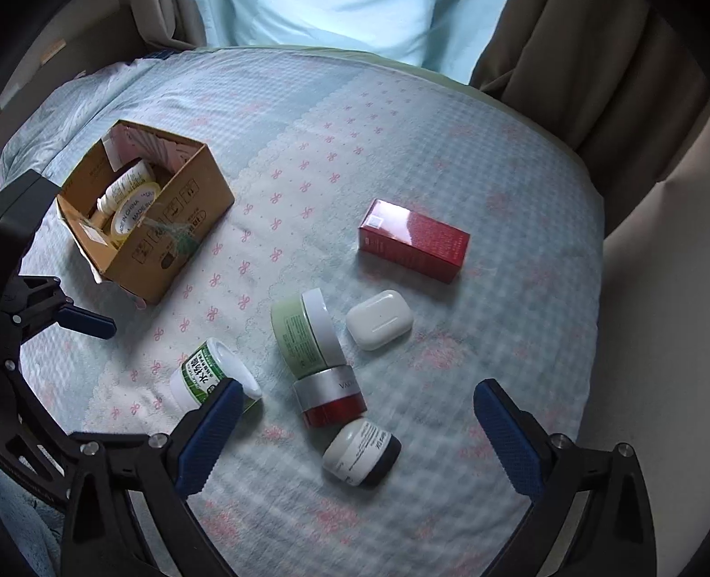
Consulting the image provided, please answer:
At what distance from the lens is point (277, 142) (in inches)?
13.80

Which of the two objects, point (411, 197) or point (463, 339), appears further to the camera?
point (411, 197)

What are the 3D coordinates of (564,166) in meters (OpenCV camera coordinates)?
(0.386, -0.235, 0.362)

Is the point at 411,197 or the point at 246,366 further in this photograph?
the point at 411,197

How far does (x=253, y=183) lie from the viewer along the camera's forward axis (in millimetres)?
323

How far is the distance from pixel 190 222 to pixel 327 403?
0.789 ft

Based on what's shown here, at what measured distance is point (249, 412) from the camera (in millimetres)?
225

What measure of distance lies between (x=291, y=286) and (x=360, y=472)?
185mm

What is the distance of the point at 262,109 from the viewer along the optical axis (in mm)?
389

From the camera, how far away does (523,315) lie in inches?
10.20

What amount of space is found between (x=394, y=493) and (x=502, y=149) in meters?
0.486

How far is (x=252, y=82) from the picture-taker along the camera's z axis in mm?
437

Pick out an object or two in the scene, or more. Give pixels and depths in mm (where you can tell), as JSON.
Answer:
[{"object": "red carton", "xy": [413, 239], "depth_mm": 249}, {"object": "white bottle", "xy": [121, 188]}, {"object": "white earbud case", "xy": [379, 320], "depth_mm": 242}, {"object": "cardboard box", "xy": [177, 226], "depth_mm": 245}, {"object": "white-and-black jar", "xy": [361, 453], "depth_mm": 172}, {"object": "silver-and-red jar", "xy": [332, 397], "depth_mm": 192}]

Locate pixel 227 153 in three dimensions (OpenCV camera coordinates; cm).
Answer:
(-19.0, -20.5, 34.6)

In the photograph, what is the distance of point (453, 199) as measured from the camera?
0.314 m

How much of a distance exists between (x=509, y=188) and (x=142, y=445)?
0.436 meters

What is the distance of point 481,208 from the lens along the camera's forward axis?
0.309 metres

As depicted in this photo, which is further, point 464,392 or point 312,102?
point 312,102
